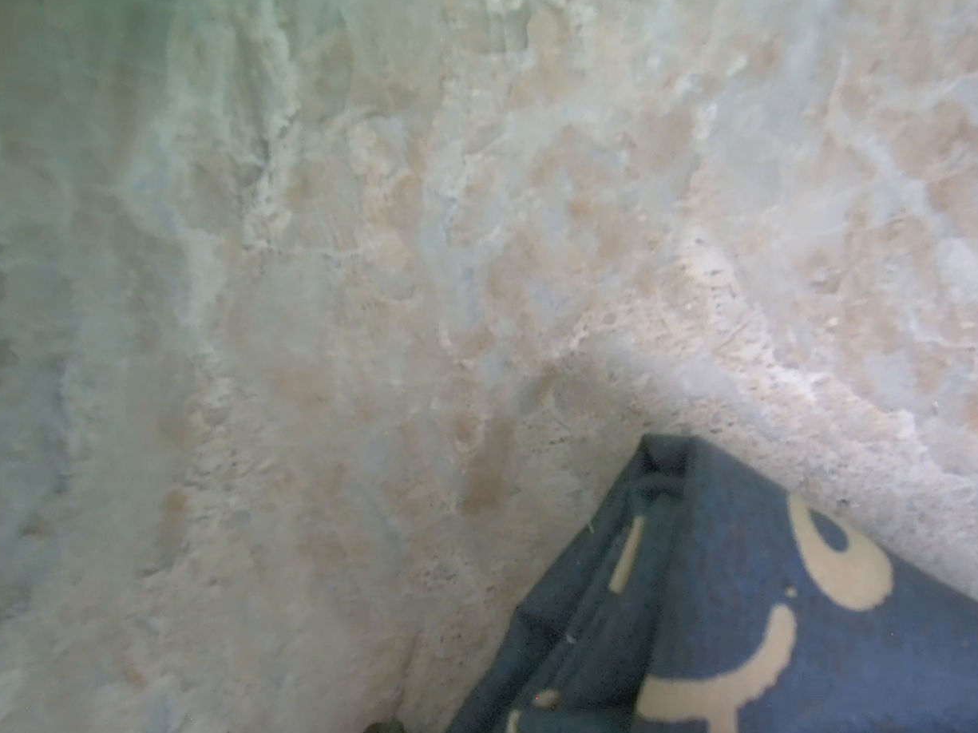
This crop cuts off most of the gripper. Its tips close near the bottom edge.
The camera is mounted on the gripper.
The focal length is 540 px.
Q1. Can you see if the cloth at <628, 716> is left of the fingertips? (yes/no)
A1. no

